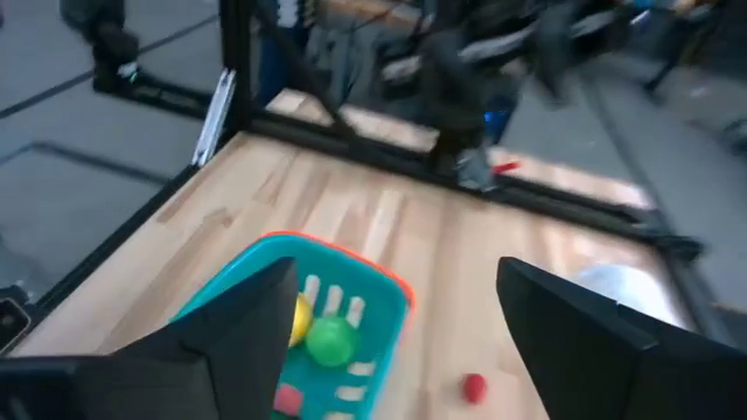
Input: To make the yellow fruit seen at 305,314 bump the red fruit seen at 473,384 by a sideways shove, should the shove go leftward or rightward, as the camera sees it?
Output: rightward
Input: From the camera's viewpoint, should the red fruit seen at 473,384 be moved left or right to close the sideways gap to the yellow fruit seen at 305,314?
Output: left
